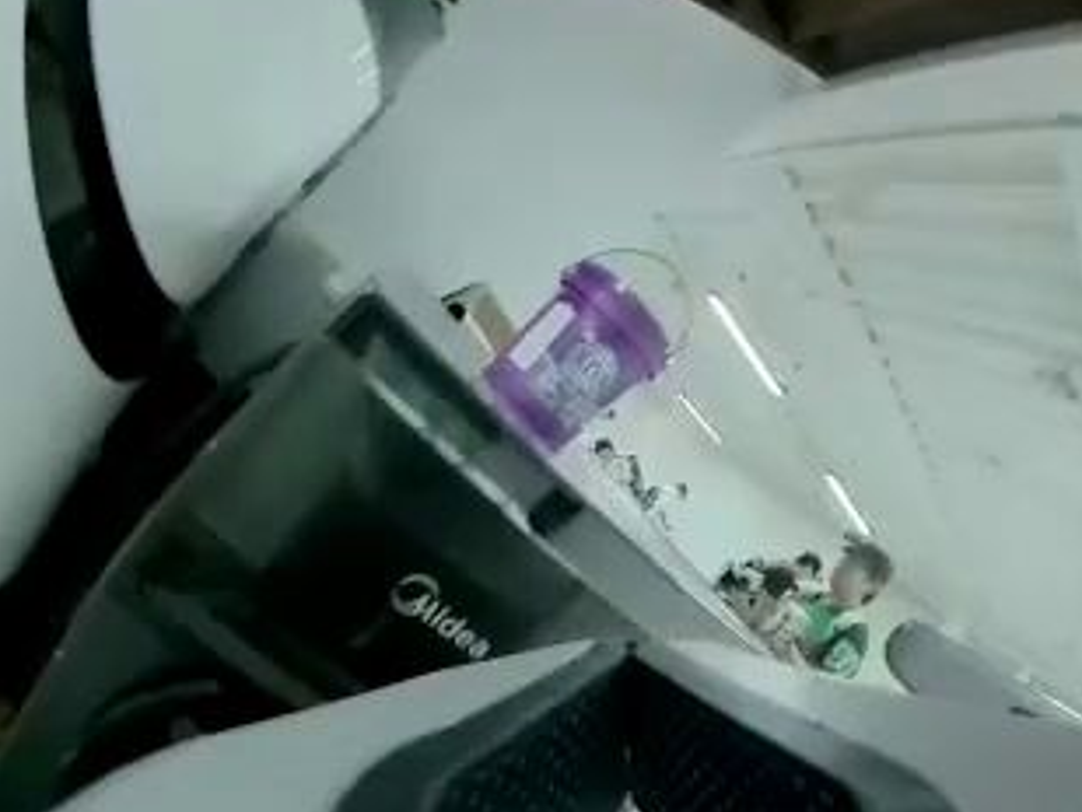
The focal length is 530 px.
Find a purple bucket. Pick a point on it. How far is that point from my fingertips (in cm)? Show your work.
Where the fingertips would meet: pixel (652, 627), depth ≈ 11.0 cm
Purple bucket: pixel (590, 344), depth ≈ 56.0 cm
Ahead = object depth - fingertip depth = 56.0 - 11.0 = 45.0 cm
Right of the fingertips ≈ -3.6 cm
Down from the fingertips ≈ -9.6 cm
Distance = sqrt(ahead^2 + right^2 + down^2) = sqrt(45.0^2 + (-3.6)^2 + (-9.6)^2) = 46.2 cm
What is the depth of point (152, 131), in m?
0.302
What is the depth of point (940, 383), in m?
2.927
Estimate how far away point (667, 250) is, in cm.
467.1
